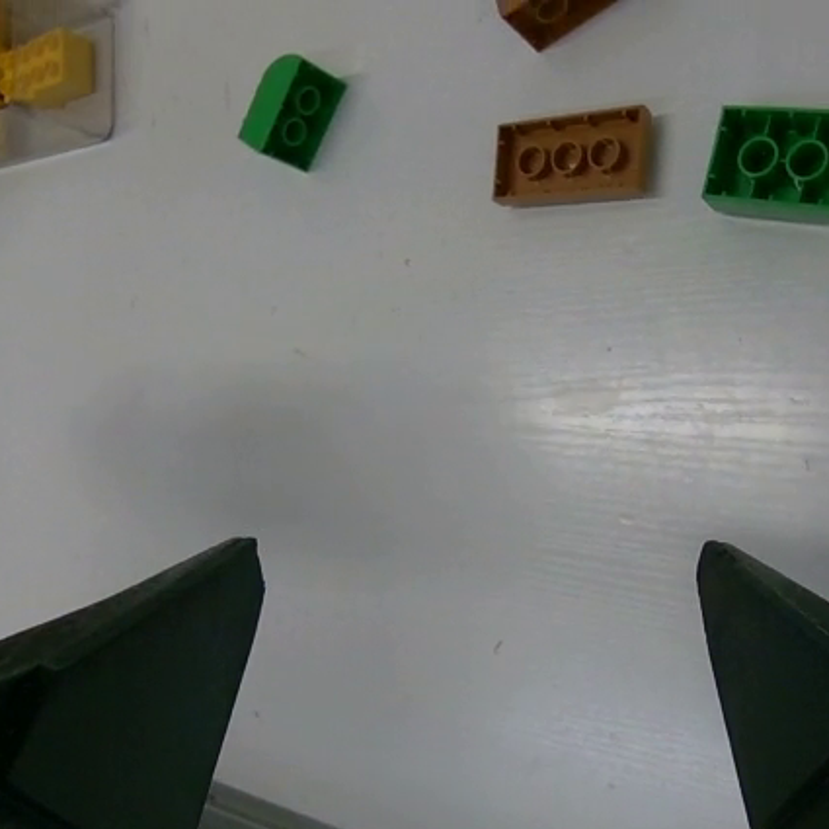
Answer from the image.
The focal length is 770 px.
1. Determine whether the green sloped brick at (293,110) is narrower than 5.9 cm.
yes
2. Which is closer: the green square brick at (789,160), the flat brown brick at (574,157)?
The green square brick is closest.
3. I'd like the distance from the camera to the green sloped brick at (293,110). No need to be exact.
Approximately 36 cm.
